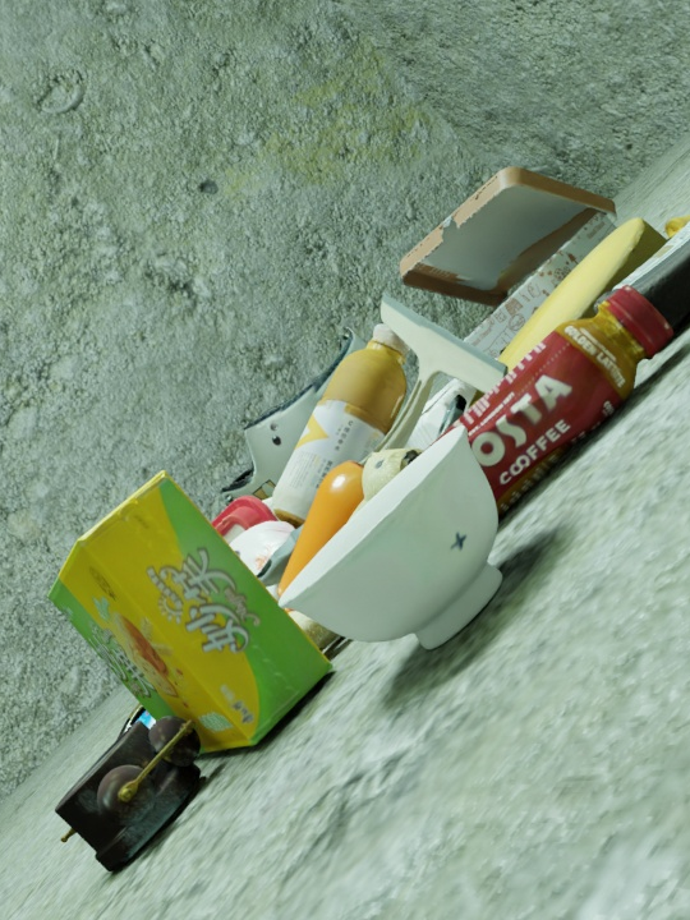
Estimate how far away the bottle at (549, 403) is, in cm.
66.0
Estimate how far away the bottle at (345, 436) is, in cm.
99.4
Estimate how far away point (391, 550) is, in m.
0.509
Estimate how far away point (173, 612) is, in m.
0.728
